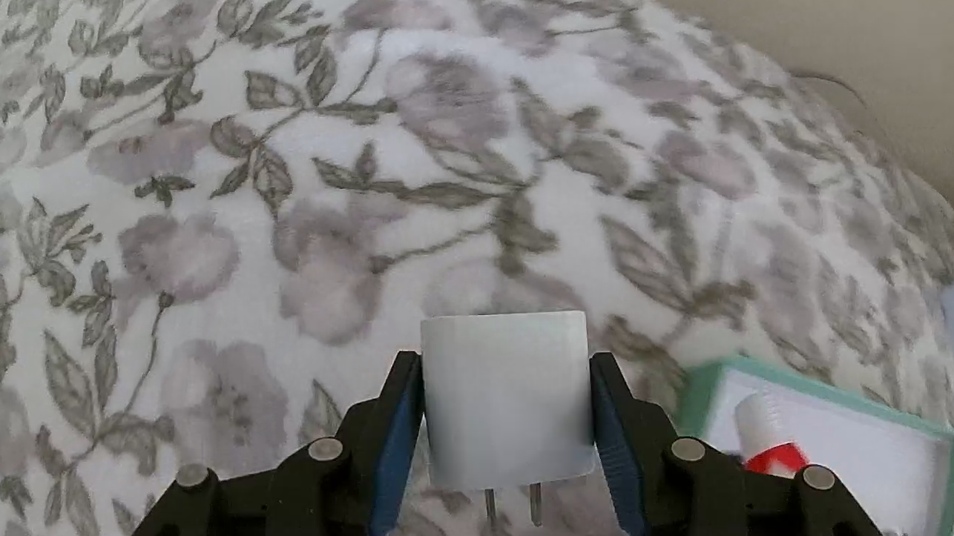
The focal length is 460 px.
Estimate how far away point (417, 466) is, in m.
0.17
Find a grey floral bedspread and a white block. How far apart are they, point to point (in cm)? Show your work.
Grey floral bedspread: pixel (220, 141), depth: about 18.9 cm
White block: pixel (509, 416), depth: about 9.9 cm
Offset across the image: about 16.6 cm
Depth offset = 18.9 - 9.9 = 9.0 cm
Distance = sqrt(offset across the image^2 + depth offset^2) = sqrt(16.6^2 + 9.0^2) = 18.9 cm
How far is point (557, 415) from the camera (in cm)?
9.9
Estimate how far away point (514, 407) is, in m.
0.10
